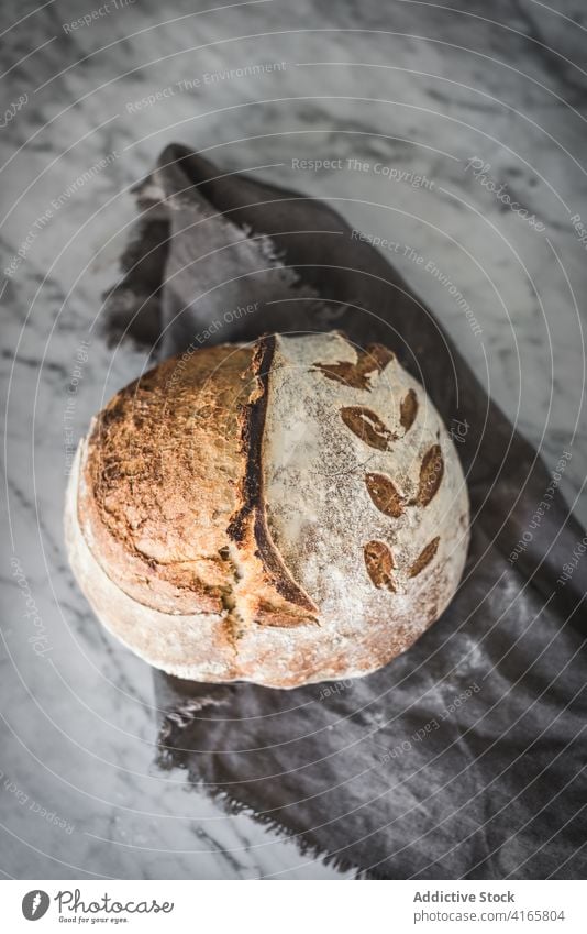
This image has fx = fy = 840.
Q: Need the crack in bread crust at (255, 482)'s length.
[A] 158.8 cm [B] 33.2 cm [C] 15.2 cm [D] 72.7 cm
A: C
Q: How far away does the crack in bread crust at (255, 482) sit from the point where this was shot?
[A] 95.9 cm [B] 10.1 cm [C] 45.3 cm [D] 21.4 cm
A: C
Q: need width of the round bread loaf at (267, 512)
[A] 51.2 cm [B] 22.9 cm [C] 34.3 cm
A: B
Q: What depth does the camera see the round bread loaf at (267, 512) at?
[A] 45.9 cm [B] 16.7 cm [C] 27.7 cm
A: A
